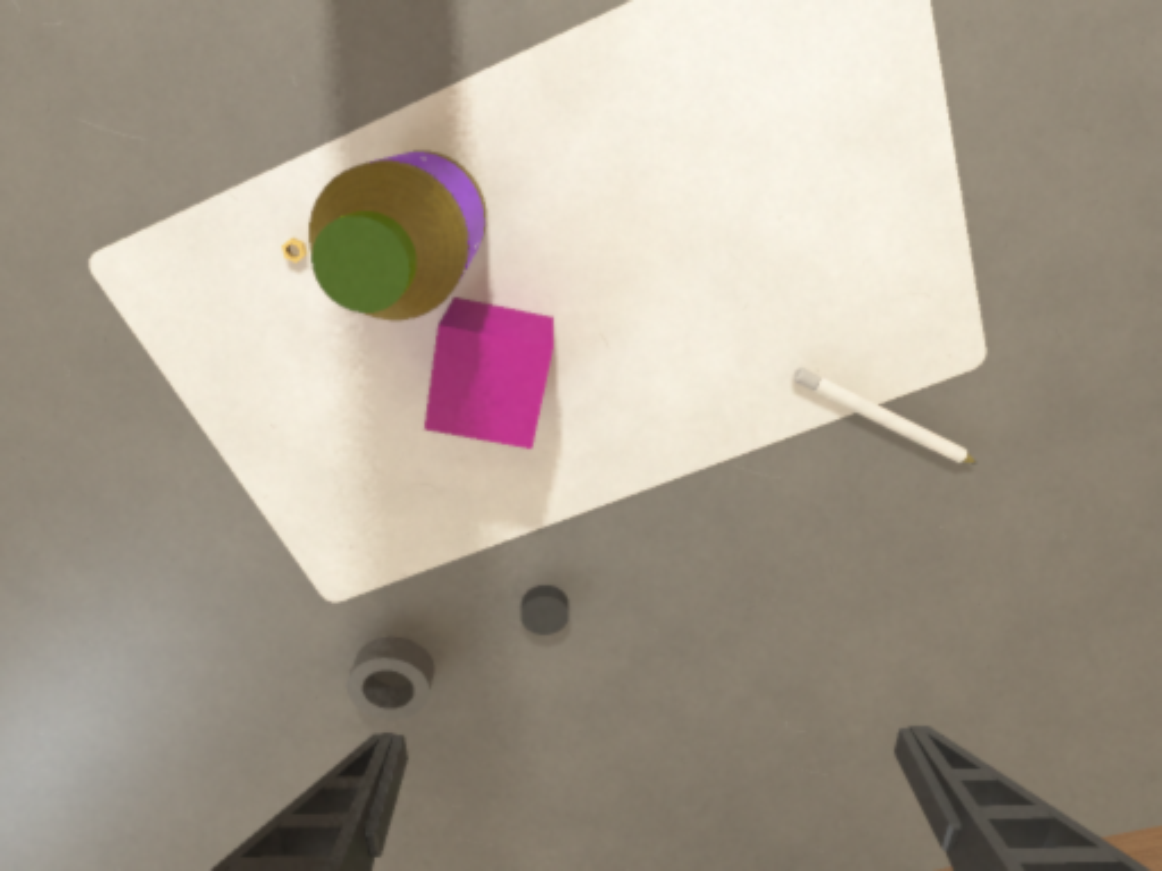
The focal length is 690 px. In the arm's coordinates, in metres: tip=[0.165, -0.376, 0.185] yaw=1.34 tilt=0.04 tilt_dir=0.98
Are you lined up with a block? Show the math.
Block: pixel (489, 373)
Spot straight below the gripper: (588, 328)
Error right in the picture ≈ -0.047 m
Error up in the picture ≈ -0.005 m
Picture right, in the arm's axes = (cos(yaw), sin(yaw)) = (cos(1.34), sin(1.34)) = (0.229, 0.973)
Picture up, in the arm's axes = (-sin(yaw), cos(yaw)) = (-0.973, 0.229)
Move = error right * picture right + error up * picture up = -0.047 * (0.229, 0.973) + (-0.005) * (-0.973, 0.229) = (-0.006, -0.047) m
Goal = tip + move = (0.165, -0.376) + (-0.006, -0.047) = (0.159, -0.423) m
Length of the move = sqrt((-0.006)^2 + (-0.047)^2) = 0.047 m
Lined up (within 0.02 m)? 0.047 >= 0.02, so no
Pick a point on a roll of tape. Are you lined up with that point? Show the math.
Roll of tape: pixel (391, 695)
Spot straight below the gripper: (588, 328)
Error right in the picture ≈ -0.132 m
Error up in the picture ≈ -0.238 m
Picture right, in the arm's axes = (cos(yaw), sin(yaw)) = (cos(1.34), sin(1.34)) = (0.229, 0.973)
Picture up, in the arm's axes = (-sin(yaw), cos(yaw)) = (-0.973, 0.229)
Move = error right * picture right + error up * picture up = -0.132 * (0.229, 0.973) + (-0.238) * (-0.973, 0.229) = (0.201, -0.183) m
Goal = tip + move = (0.165, -0.376) + (0.201, -0.183) = (0.366, -0.559) m
Length of the move = sqrt(0.201^2 + (-0.183)^2) = 0.272 m
Lined up (within 0.02 m)? 0.272 >= 0.02, so no
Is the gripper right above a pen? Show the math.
Pen: pixel (881, 416)
Spot straight below the gripper: (588, 328)
Error right in the picture ≈ 0.156 m
Error up in the picture ≈ -0.052 m
Picture right, in the arm's axes = (cos(yaw), sin(yaw)) = (cos(1.34), sin(1.34)) = (0.229, 0.973)
Picture up, in the arm's axes = (-sin(yaw), cos(yaw)) = (-0.973, 0.229)
Move = error right * picture right + error up * picture up = 0.156 * (0.229, 0.973) + (-0.052) * (-0.973, 0.229) = (0.086, 0.140) m
Goal = tip + move = (0.165, -0.376) + (0.086, 0.140) = (0.251, -0.236) m
Length of the move = sqrt(0.086^2 + 0.140^2) = 0.164 m
Lined up (within 0.02 m)? 0.164 >= 0.02, so no
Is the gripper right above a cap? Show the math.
Cap: pixel (545, 609)
Spot straight below the gripper: (588, 328)
Error right in the picture ≈ -0.030 m
Error up in the picture ≈ -0.170 m
Picture right, in the arm's axes = (cos(yaw), sin(yaw)) = (cos(1.34), sin(1.34)) = (0.229, 0.973)
Picture up, in the arm's axes = (-sin(yaw), cos(yaw)) = (-0.973, 0.229)
Move = error right * picture right + error up * picture up = -0.030 * (0.229, 0.973) + (-0.170) * (-0.973, 0.229) = (0.159, -0.068) m
Goal = tip + move = (0.165, -0.376) + (0.159, -0.068) = (0.324, -0.444) m
Length of the move = sqrt(0.159^2 + (-0.068)^2) = 0.173 m
Lined up (within 0.02 m)? 0.173 >= 0.02, so no
